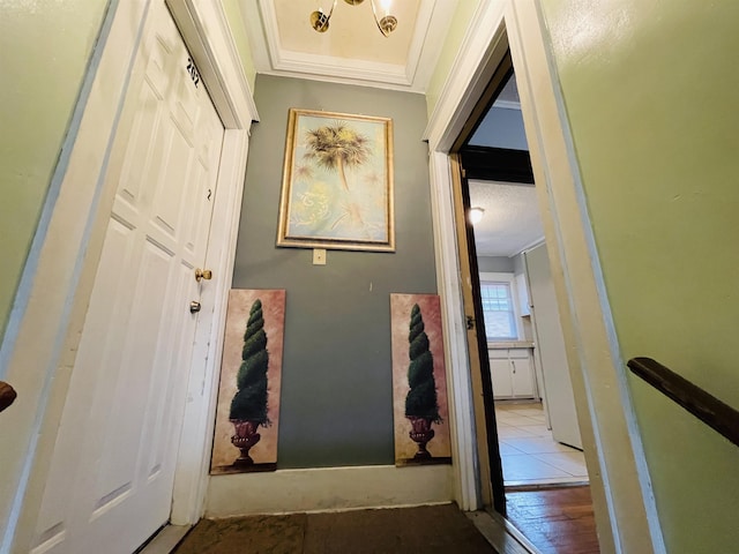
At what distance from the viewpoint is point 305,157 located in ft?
6.07

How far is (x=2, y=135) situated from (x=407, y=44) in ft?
7.15

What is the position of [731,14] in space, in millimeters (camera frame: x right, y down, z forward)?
(576, -418, 458)

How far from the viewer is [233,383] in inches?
57.3

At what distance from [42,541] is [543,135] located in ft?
5.34

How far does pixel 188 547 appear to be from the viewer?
1.09 metres

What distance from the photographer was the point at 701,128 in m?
0.49

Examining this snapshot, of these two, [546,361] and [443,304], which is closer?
[443,304]

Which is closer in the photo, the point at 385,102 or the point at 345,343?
the point at 345,343

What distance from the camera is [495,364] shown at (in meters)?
4.70

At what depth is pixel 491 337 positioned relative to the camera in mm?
5449

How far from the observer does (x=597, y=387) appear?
2.08ft

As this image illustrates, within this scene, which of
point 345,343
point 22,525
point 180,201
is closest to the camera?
point 22,525

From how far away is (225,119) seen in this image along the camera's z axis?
1.65 meters

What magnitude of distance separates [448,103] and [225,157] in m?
1.32

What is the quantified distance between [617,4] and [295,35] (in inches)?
75.5

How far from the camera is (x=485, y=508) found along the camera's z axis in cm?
137

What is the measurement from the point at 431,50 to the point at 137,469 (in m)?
2.61

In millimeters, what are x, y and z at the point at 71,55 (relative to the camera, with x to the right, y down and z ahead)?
(-649, -481, 625)

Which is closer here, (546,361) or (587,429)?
(587,429)

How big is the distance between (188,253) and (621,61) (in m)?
1.61

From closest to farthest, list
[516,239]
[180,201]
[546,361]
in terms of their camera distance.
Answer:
[180,201]
[546,361]
[516,239]

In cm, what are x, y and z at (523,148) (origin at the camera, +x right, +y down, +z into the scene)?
(115, -96, 214)
